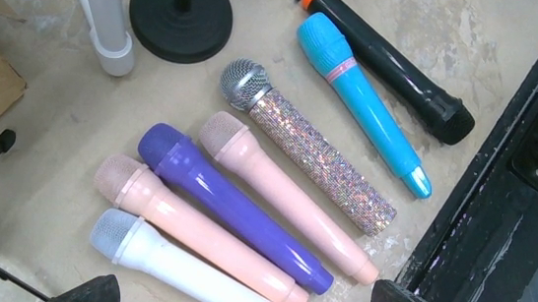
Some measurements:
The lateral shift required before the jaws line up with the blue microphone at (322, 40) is 6.8 centimetres right.
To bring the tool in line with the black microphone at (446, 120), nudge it right.
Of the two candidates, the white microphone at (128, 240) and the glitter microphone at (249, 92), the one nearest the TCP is the white microphone.
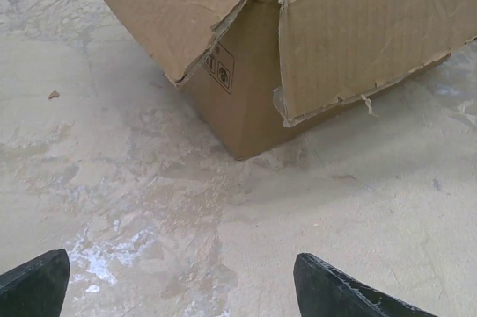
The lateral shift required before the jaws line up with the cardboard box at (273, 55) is 4.7 centimetres right.
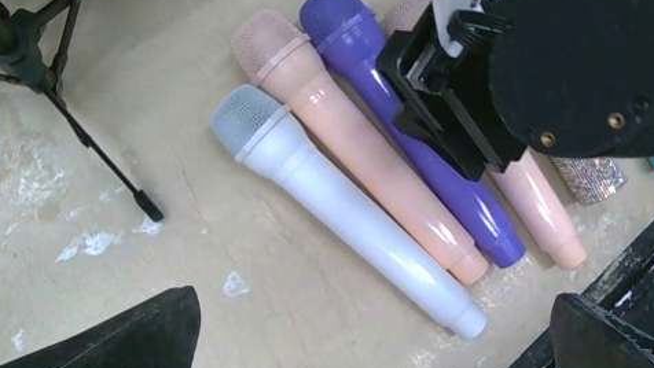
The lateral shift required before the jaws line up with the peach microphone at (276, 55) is 7.3 centimetres left.
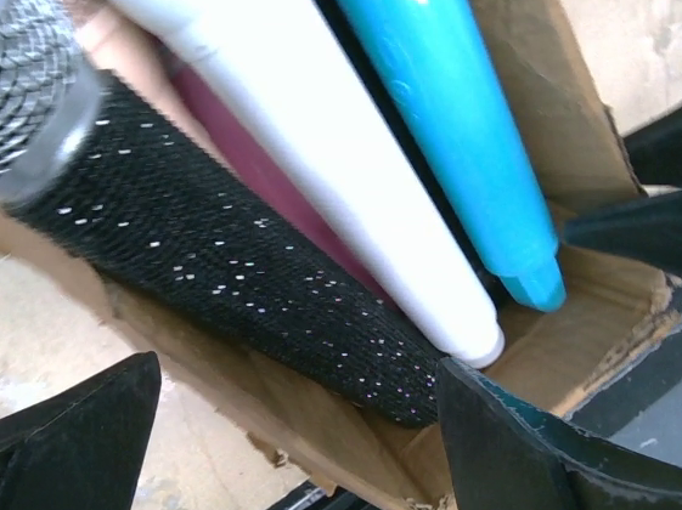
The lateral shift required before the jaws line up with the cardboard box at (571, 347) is 11.0 centimetres right.
